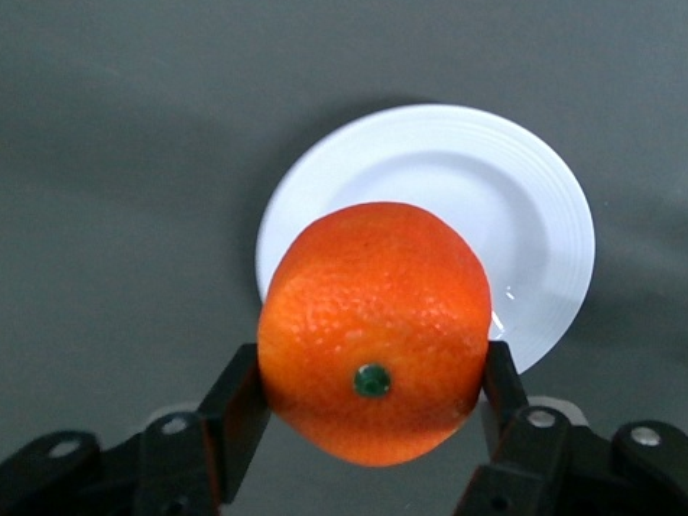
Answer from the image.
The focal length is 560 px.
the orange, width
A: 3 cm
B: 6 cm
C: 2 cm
B
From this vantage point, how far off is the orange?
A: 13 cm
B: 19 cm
A
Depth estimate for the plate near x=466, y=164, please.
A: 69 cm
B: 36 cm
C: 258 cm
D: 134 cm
B
